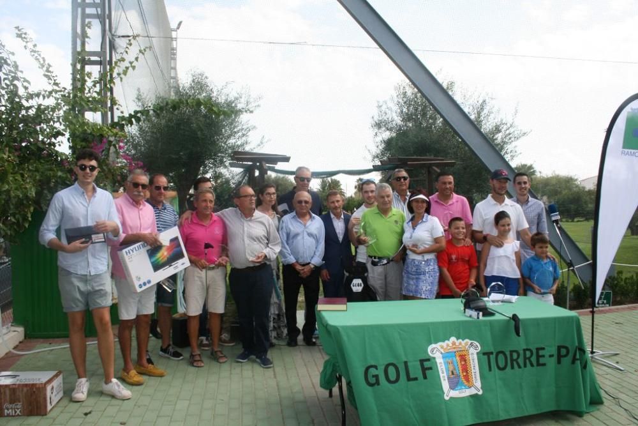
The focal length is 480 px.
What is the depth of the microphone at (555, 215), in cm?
519.1
